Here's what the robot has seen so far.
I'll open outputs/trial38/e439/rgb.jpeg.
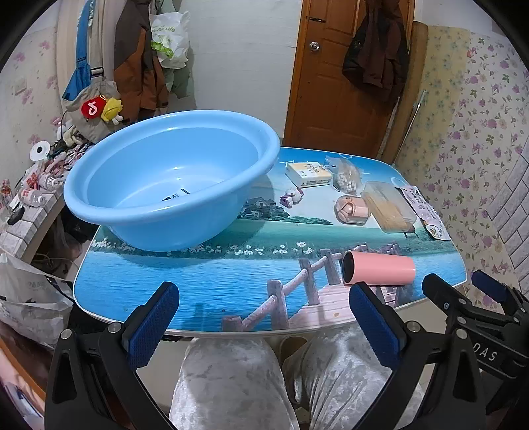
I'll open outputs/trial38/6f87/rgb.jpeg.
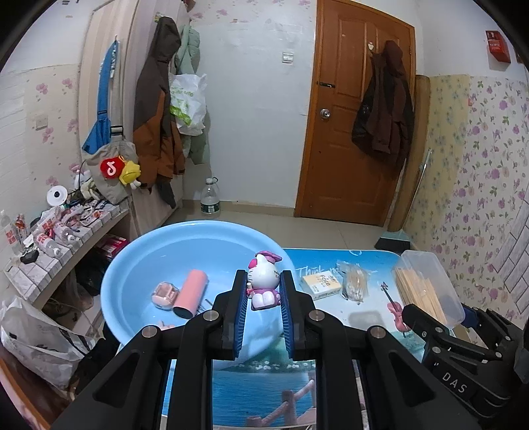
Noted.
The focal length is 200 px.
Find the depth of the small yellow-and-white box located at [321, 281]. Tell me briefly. It's 34.0 cm away.
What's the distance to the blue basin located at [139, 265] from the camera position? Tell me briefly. 26.8 cm or so.
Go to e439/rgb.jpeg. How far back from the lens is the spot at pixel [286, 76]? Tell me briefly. I'd estimate 120.1 cm.
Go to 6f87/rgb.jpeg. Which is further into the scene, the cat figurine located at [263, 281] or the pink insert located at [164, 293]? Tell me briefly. The pink insert lies farther out.
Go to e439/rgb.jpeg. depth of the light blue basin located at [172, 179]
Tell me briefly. It's about 29.4 cm away.
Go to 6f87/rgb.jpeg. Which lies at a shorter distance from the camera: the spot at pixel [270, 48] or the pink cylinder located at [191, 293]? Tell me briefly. The closer one is the pink cylinder located at [191, 293].
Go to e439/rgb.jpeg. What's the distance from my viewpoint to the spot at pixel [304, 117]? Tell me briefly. 143.3 cm from the camera.
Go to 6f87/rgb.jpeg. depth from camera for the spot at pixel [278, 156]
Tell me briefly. About 152.1 cm.
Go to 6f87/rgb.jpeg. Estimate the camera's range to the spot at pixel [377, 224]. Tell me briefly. Estimated at 175.0 cm.
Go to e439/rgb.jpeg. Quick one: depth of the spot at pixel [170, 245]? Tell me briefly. About 17.4 cm.
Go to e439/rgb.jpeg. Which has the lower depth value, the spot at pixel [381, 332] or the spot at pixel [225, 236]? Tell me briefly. Looks like the spot at pixel [381, 332].
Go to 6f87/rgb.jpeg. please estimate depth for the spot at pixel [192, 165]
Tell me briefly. 157.5 cm or so.
